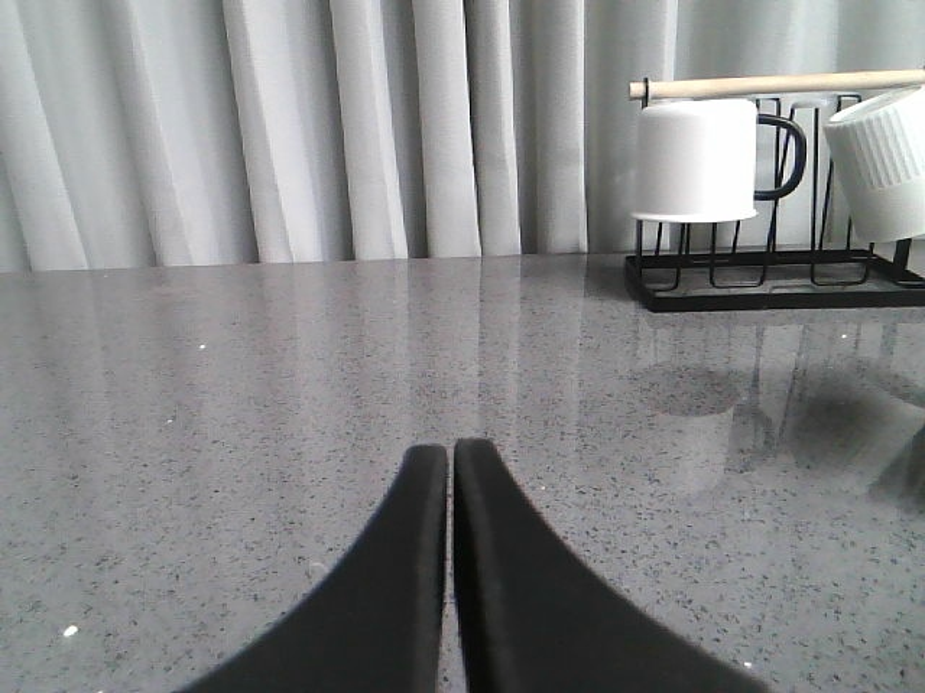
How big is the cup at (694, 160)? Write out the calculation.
Physical size ≈ 12.4 cm
Opposite edges: (636, 160), (804, 160)
Size in the image = 804 − 636 = 168 px
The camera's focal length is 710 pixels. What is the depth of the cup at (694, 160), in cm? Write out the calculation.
Distance from the camera = focal length × physical size ÷ size in the image = 710 × 12.4 ÷ 168 = 52.4 cm
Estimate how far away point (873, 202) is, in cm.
53.7
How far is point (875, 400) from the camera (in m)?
0.42
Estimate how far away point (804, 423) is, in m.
0.40
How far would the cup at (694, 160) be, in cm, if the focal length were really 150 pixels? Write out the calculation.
Distance from the camera = focal length × physical size ÷ size in the image = 150 × 12.4 ÷ 168 = 11.1 cm
